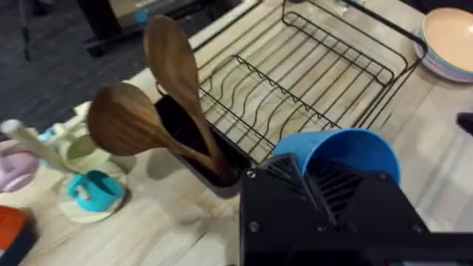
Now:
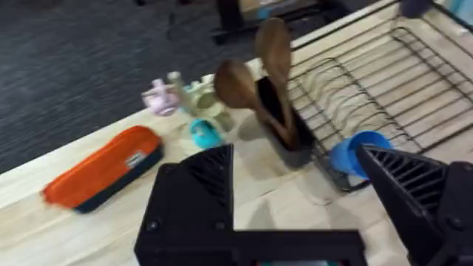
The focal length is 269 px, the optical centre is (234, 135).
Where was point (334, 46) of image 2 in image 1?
[234, 41]
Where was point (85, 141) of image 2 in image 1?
out of view
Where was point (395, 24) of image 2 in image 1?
[285, 10]
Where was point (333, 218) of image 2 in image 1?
hidden
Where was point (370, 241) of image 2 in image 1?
hidden
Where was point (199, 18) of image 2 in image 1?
[63, 29]
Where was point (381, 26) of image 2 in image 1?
[273, 14]
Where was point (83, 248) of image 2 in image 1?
out of view
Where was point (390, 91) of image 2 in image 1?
[300, 81]
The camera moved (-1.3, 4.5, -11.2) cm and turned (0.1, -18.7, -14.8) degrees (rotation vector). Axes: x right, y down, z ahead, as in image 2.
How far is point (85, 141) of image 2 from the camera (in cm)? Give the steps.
Match in image 1: out of view, so can't triangulate
Depth ≈ 63.1 cm
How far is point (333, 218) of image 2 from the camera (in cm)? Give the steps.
Match in image 1: hidden, so can't triangulate
Depth ≈ 48.4 cm
